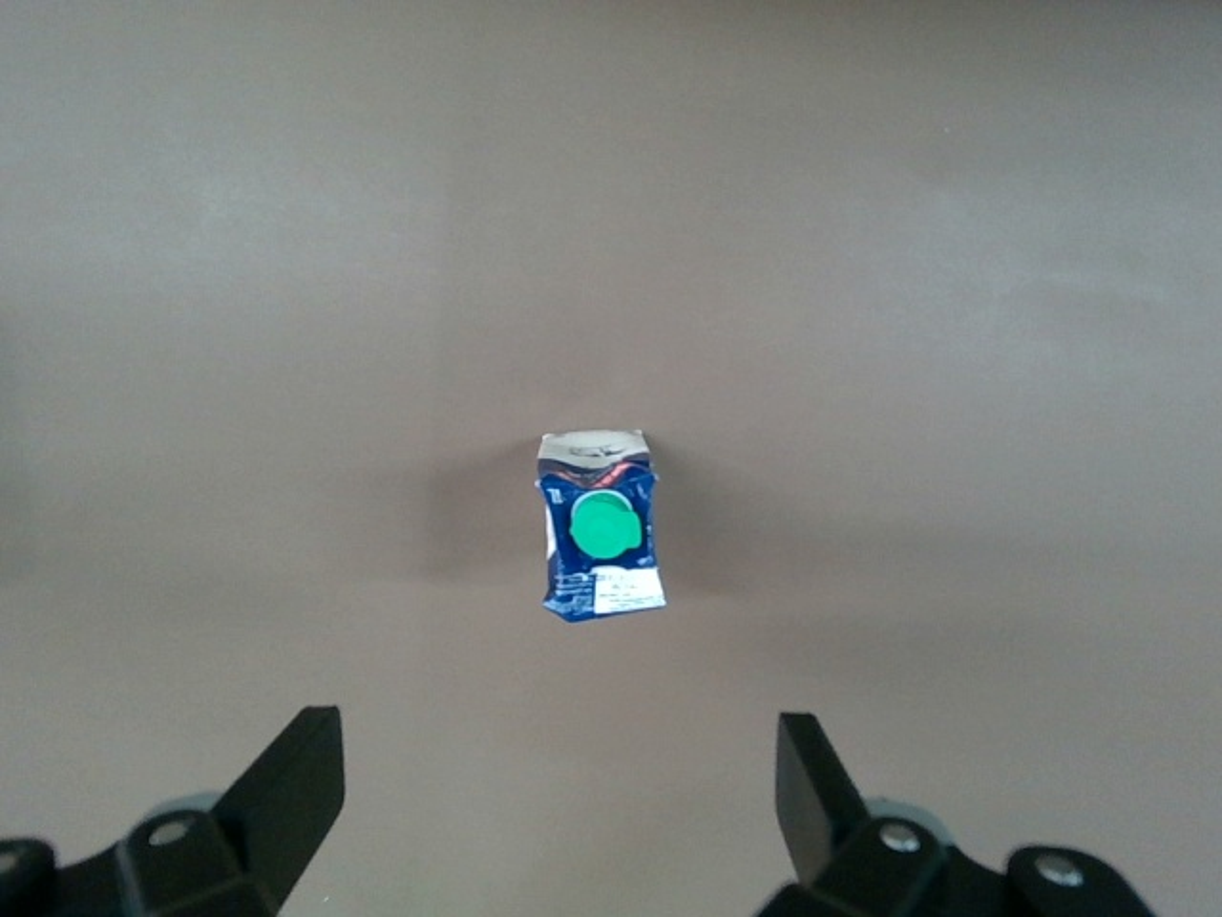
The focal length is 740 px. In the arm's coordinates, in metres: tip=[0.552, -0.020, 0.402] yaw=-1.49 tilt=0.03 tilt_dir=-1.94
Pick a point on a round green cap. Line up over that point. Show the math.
Round green cap: pixel (604, 526)
Where the gripper would land: (577, 523)
Gap right in the image ≈ 0.014 m
Gap up in the image ≈ -0.002 m
Image right, in the arm's axes = (cos(yaw), sin(yaw)) = (cos(-1.49), sin(-1.49)) = (0.081, -0.997)
Image up, in the arm's axes = (-sin(yaw), cos(yaw)) = (0.997, 0.081)
Move = gap right · image right + gap up · image up = 0.014 · (0.081, -0.997) + (-0.002) · (0.997, 0.081) = (-0.001, -0.014) m
New position = tip + move = (0.552, -0.020) + (-0.001, -0.014) = (0.551, -0.034) m
Distance to move = √((-0.001)² + (-0.014)²) = 0.014 m
Lined up before the move (within 0.02 m)? 0.014 < 0.02, so yes
